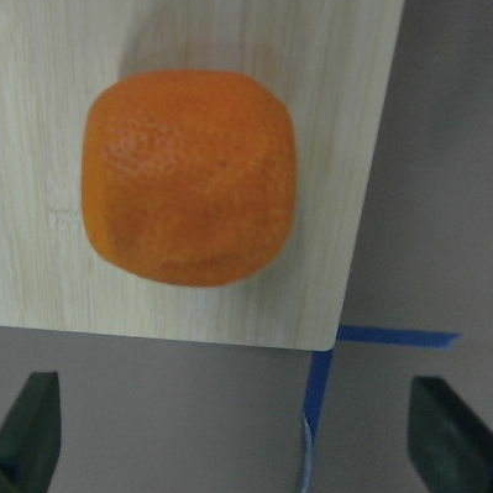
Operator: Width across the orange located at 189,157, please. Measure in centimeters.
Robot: 6.7 centimeters
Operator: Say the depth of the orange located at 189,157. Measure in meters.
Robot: 0.163 meters
